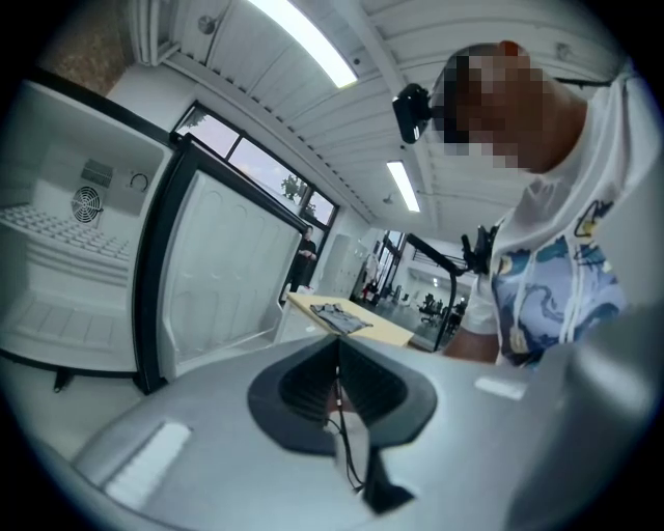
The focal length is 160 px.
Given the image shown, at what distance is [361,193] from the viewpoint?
3.11 m

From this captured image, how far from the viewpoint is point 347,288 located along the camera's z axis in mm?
3507

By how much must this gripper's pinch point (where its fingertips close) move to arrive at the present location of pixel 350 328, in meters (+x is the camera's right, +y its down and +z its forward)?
(0.104, 0.363, 0.808)

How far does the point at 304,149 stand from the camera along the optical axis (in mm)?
2169

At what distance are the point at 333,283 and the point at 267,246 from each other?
9.187 ft

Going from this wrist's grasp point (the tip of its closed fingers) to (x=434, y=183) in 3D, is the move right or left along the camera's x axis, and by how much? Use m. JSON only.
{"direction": "right", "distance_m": 1.420}

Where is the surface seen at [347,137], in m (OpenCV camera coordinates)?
(0.198, -1.633, 1.753)

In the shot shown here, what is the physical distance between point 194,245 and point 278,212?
0.603 feet

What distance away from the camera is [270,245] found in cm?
32.9

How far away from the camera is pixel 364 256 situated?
12.111 ft

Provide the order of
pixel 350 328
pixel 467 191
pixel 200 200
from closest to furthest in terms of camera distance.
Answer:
1. pixel 200 200
2. pixel 350 328
3. pixel 467 191

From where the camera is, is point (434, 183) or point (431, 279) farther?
point (431, 279)

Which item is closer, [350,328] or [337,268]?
[350,328]

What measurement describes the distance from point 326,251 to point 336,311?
2.34 meters

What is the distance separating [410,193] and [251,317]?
7.199 feet

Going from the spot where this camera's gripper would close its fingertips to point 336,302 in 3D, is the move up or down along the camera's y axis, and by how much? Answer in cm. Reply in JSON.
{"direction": "down", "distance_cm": 33.5}

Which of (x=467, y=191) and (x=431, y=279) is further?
(x=431, y=279)

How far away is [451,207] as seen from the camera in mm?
2135

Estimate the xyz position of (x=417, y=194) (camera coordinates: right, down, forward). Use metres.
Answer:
(1.427, -1.110, 2.315)

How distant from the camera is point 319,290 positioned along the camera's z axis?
3200 millimetres

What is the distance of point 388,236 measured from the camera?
409.0 centimetres

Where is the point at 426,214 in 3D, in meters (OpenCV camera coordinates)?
(1.851, -0.913, 2.725)

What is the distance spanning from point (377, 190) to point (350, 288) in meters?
2.22

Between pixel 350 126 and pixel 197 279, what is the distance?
7.130 feet

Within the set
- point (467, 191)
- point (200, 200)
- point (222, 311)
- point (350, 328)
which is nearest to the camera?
point (200, 200)

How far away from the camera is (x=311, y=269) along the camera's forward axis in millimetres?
3375

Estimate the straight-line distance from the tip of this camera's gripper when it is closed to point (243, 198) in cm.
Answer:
24.9
